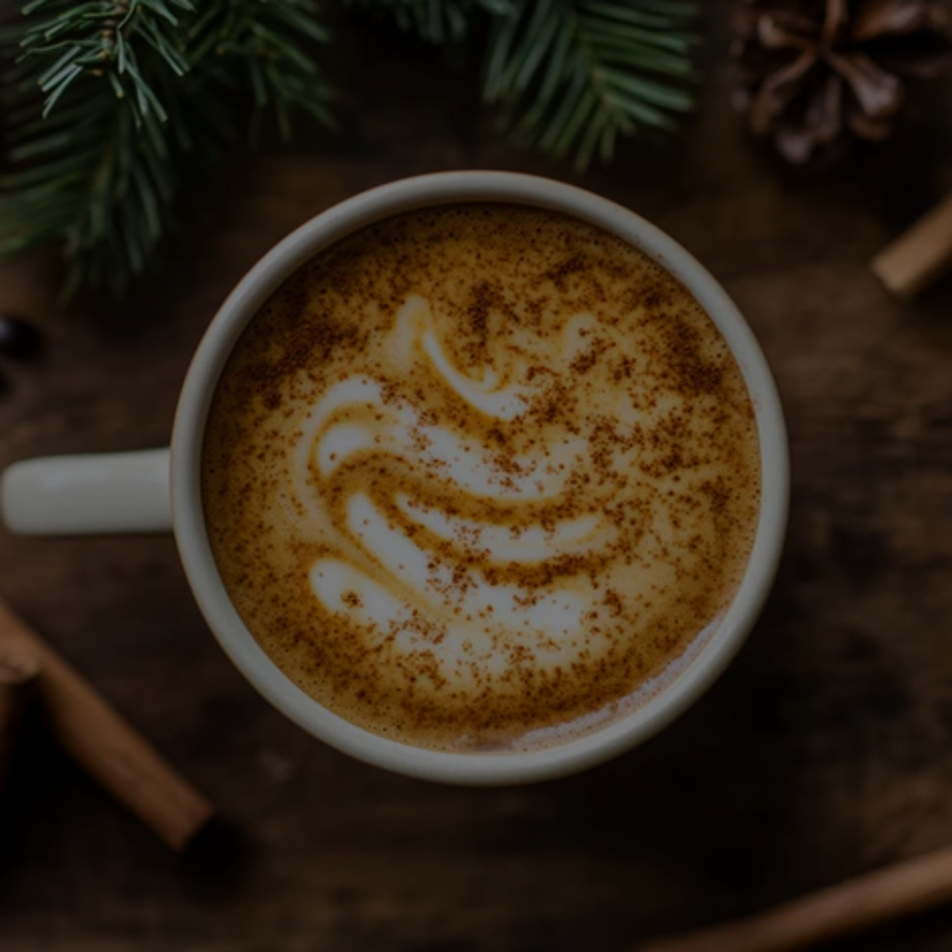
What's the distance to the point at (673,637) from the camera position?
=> 12.4 in
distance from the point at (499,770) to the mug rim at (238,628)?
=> 1.7 in
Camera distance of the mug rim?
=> 12.3 in
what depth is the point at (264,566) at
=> 12.5 in
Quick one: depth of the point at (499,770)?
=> 12.1 in
